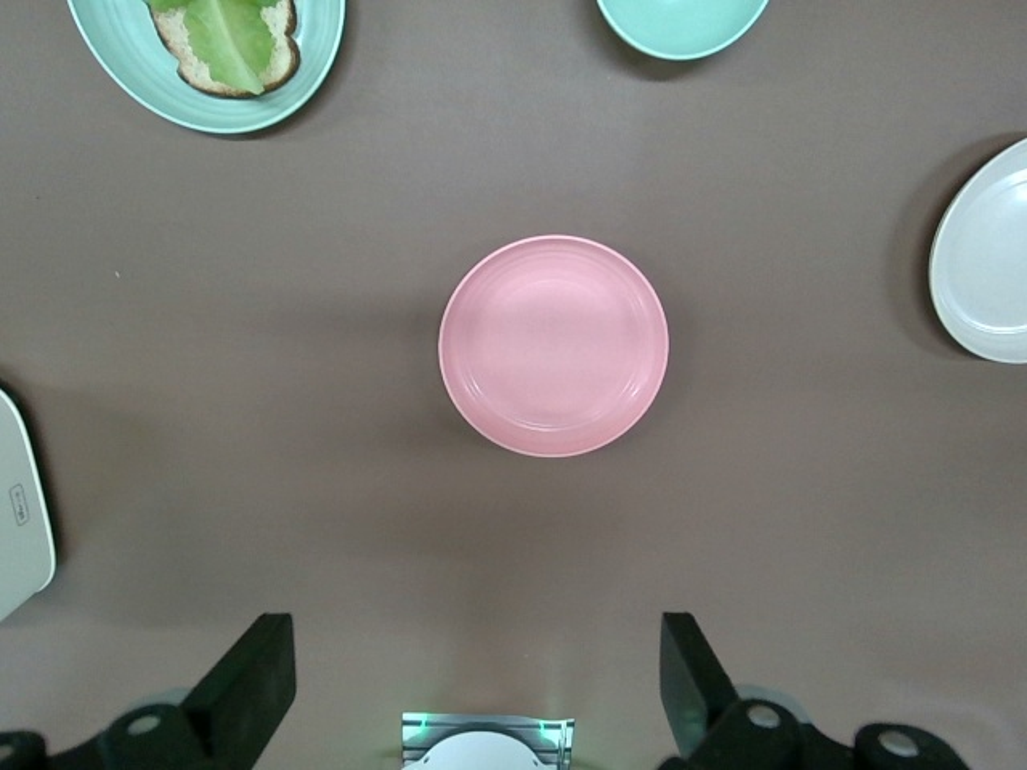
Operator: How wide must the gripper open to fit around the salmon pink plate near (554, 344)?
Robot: 20 cm.
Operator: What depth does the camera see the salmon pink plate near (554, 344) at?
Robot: 56 cm.
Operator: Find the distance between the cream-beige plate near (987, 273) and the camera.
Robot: 54 cm.
